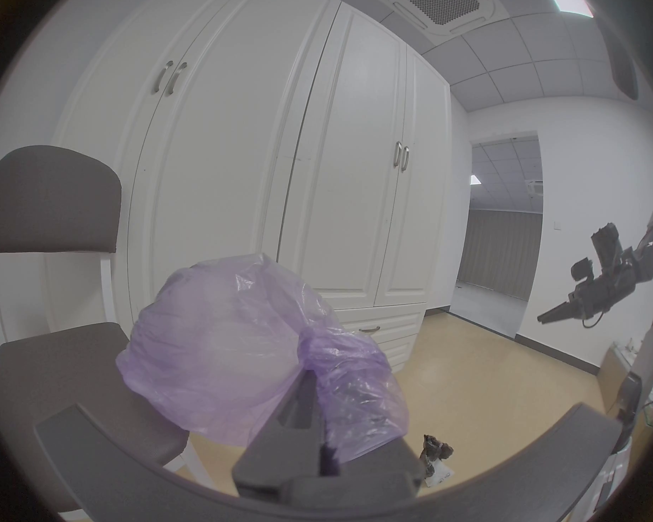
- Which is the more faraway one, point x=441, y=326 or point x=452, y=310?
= point x=452, y=310
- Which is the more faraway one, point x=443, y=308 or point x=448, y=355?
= point x=443, y=308
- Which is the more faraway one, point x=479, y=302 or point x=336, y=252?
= point x=479, y=302
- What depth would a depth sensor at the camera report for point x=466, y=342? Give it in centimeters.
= 135
